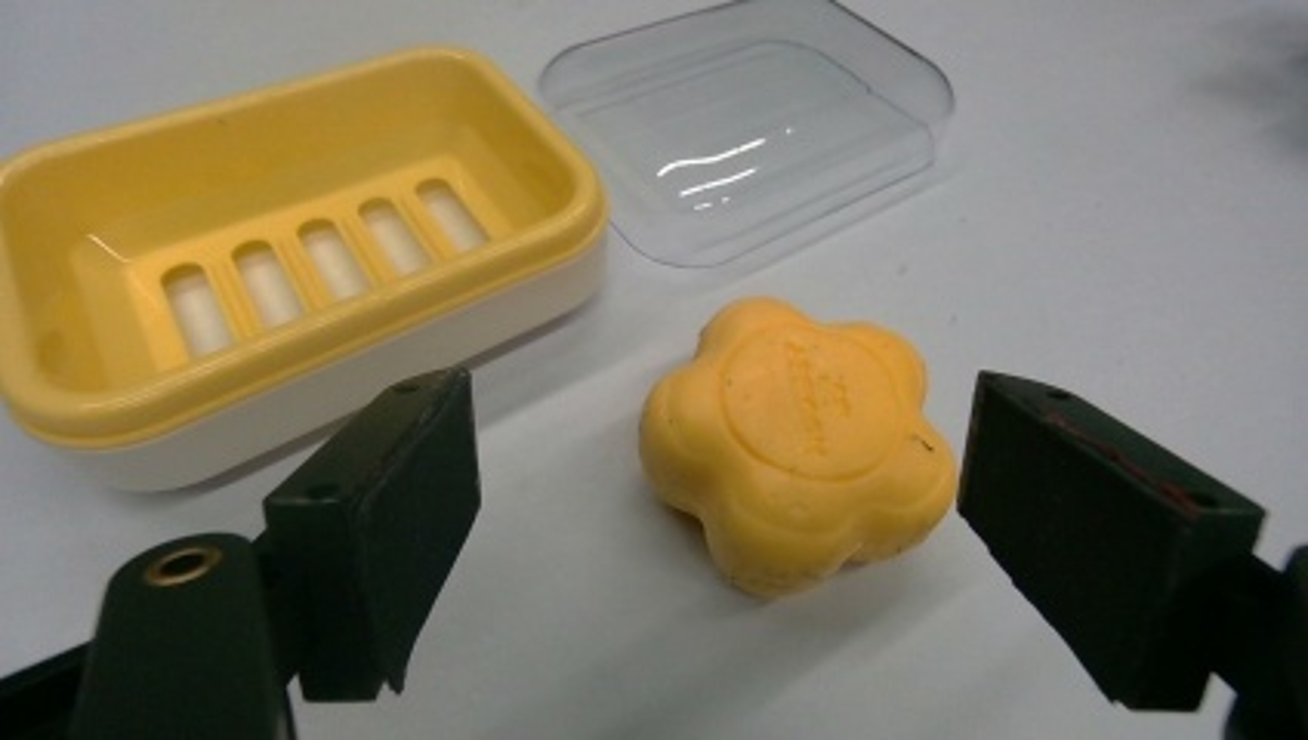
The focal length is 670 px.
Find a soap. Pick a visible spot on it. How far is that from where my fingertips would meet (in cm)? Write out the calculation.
Where the fingertips would meet: pixel (711, 414), depth: about 11.4 cm
Soap: pixel (803, 442), depth: about 12.8 cm
Forward = object depth - fingertip depth = 12.8 - 11.4 = 1.4 cm
Right of the fingertips: about 1.9 cm
Down from the fingertips: about 0.6 cm
Distance = sqrt(forward^2 + right^2 + down^2) = sqrt(1.4^2 + 1.9^2 + 0.6^2) = 2.4 cm
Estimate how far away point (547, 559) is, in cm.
14.7
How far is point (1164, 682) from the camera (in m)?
0.066
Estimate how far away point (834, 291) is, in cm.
19.9
